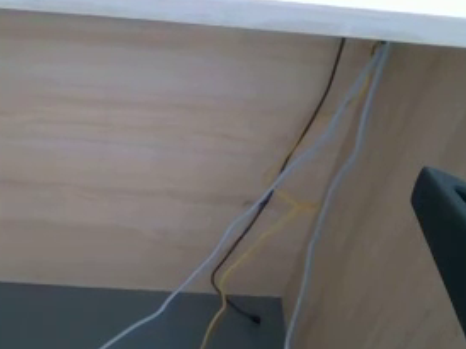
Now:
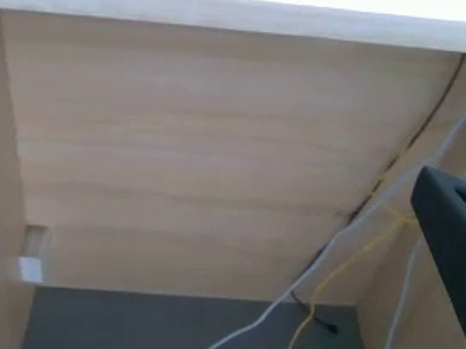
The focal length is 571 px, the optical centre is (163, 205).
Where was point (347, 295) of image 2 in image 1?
[270, 286]
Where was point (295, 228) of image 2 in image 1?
[206, 219]
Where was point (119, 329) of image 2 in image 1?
[40, 321]
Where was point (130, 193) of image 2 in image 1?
[37, 184]
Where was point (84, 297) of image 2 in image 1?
[7, 289]
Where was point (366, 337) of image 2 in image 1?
[287, 328]
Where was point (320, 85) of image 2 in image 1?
[205, 73]
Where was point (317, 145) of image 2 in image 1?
[213, 134]
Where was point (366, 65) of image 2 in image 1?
[247, 52]
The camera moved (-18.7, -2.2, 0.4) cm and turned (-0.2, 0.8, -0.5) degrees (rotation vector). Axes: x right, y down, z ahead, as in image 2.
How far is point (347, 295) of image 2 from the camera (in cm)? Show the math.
Same point in image 1: (270, 286)
Lens distortion: small
Without the rotation = (270, 286) rotated by (0.2, -0.8, 0.5) degrees = (261, 285)
Disparity in x = 261 - 347 = -86 px
Pixels from centre = 261 - 163 = 98 px
Depth = (focal length * move right - pixels from centre * move ahead) / disparity = (571 * (-18.7) - 98 * 0.4) / (-86) = (-10677.7 - 39.2) / (-86) = -10716.9 / (-86) = 124.6 cm
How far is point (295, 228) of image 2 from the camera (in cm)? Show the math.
Same point in image 1: (206, 219)
Lens distortion: small
Without the rotation = (206, 219) rotated by (0.2, -0.8, 0.5) degrees = (198, 217)
Disparity in x = 198 - 295 = -97 px
Pixels from centre = 198 - 163 = 35 px
Depth = (focal length * move right - pixels from centre * move ahead) / disparity = (571 * (-18.7) - 35 * 0.4) / (-97) = (-10677.7 - 14) / (-97) = -10691.7 / (-97) = 110.2 cm
